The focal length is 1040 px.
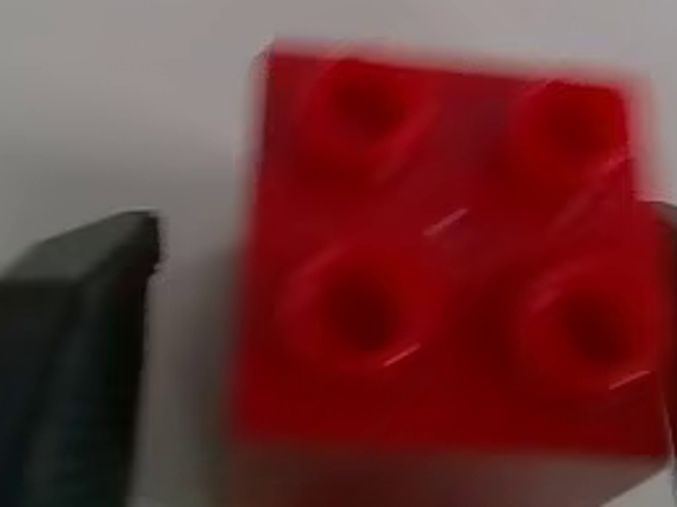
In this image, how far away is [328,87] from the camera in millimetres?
84

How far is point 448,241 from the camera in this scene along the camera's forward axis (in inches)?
3.23

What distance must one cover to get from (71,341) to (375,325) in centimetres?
2.2

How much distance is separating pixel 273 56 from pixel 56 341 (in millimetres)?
30

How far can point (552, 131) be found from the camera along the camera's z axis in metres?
0.085

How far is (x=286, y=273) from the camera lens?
0.080 meters

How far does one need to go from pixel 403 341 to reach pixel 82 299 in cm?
2.5

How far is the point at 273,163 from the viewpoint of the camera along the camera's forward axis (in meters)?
0.084

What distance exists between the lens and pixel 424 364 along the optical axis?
7.8 centimetres

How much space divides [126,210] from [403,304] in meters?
0.040

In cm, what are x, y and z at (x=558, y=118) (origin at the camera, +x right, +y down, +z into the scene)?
(1.8, -1.1, 8.5)

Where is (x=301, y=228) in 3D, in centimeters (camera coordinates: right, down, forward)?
(-0.3, -0.2, 8.2)

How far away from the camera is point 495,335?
0.261 feet

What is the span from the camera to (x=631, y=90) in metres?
0.086

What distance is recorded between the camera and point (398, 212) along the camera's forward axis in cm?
8.3

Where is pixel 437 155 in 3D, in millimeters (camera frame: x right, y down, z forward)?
(8, -8, 85)
